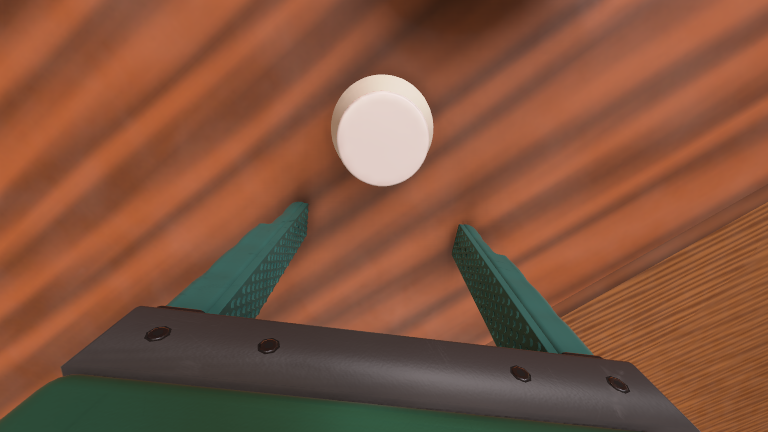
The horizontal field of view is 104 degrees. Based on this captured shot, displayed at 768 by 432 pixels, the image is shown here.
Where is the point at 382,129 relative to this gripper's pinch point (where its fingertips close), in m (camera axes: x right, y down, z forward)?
(0.001, -0.038, -0.108)

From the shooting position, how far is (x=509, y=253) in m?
0.215

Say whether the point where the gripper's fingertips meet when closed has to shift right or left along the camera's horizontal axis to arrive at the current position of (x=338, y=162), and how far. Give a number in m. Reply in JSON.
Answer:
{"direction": "left", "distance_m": 0.028}

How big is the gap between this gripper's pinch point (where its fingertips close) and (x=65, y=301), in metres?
0.245

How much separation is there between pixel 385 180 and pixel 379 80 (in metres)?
0.061

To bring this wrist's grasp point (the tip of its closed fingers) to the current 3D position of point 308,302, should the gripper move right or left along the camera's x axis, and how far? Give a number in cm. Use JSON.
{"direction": "left", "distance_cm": 5.6}

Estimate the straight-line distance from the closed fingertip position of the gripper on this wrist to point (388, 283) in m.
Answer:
0.043

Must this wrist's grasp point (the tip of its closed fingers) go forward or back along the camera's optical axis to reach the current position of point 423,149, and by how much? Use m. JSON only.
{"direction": "back", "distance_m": 0.106}

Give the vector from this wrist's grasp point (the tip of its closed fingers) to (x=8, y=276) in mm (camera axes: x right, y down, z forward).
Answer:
(-272, 34, 9)

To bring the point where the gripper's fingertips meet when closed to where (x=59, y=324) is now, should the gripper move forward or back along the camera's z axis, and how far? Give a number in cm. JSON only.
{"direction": "forward", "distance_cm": 2.3}

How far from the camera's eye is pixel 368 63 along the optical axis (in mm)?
174

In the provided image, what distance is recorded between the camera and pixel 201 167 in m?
0.193

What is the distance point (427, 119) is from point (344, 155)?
5.8 cm

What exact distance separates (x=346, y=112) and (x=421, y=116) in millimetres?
25

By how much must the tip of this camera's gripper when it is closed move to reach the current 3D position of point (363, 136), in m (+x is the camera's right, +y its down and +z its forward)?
(-0.006, -0.036, -0.107)

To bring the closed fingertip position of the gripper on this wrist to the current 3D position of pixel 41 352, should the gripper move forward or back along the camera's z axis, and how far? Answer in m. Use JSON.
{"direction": "forward", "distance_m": 0.032}

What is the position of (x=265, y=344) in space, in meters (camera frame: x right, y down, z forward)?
(-0.027, 0.029, 0.067)

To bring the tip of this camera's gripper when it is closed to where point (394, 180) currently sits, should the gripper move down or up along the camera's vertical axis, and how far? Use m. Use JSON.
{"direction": "up", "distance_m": 0.022}

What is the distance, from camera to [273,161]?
19.2cm

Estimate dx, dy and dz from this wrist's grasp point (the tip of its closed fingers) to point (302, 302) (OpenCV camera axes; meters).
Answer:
(-0.061, 0.056, 0.019)
